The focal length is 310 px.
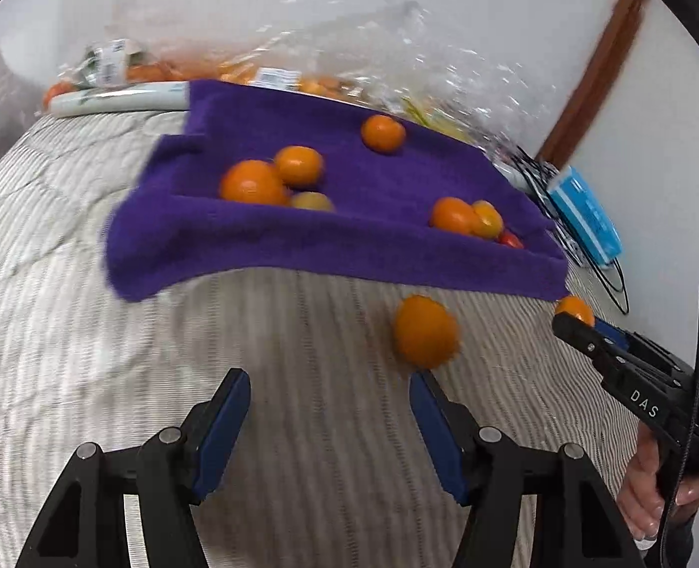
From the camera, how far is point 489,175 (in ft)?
1.105

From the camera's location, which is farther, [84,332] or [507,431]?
[507,431]

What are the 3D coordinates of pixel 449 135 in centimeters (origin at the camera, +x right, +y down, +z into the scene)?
(13.4, -19.6, 35.8)

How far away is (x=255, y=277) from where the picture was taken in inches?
6.34

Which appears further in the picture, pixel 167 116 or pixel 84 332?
pixel 167 116

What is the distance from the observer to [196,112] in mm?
196

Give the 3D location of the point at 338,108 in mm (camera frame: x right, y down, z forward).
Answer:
(-9, -187, 289)

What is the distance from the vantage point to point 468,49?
14.04 inches

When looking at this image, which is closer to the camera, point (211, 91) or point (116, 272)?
point (116, 272)

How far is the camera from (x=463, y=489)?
0.060 m

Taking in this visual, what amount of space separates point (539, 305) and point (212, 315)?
0.267 meters

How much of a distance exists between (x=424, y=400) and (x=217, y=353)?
9.1 cm

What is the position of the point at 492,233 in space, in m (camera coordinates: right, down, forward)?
(0.125, -0.045, 0.246)

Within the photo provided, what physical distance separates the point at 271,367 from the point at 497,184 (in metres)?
0.328

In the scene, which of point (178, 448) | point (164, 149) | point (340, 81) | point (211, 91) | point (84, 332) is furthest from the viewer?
point (340, 81)

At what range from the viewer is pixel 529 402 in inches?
6.71

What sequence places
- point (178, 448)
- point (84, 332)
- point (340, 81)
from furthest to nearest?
1. point (340, 81)
2. point (84, 332)
3. point (178, 448)

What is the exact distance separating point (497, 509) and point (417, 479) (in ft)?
0.273

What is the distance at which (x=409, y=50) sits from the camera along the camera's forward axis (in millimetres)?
342

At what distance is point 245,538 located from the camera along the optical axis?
81 mm

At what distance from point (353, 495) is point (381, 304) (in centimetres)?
10.7

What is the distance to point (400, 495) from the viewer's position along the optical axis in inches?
4.38

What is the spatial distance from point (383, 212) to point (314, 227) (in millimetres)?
96
